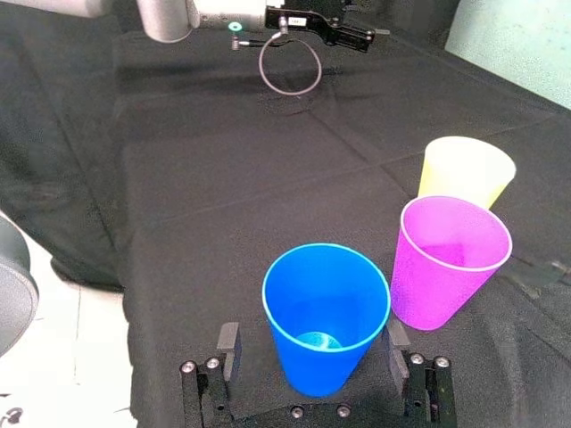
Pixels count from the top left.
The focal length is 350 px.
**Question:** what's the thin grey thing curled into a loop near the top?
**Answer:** a cable

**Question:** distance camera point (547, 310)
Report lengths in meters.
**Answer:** about 0.264m

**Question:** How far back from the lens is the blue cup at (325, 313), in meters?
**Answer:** about 0.232m

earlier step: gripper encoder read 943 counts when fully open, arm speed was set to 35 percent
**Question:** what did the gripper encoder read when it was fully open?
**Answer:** 943 counts

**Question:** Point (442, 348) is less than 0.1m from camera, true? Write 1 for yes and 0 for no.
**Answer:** 0

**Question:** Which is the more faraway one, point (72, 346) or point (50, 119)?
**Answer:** point (72, 346)

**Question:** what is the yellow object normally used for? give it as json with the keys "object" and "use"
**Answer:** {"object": "cup", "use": "holding drinks"}

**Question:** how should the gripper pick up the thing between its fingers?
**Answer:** close the fingers gently around its sides so it doesn't get squashed, and keep it upright while lifting.

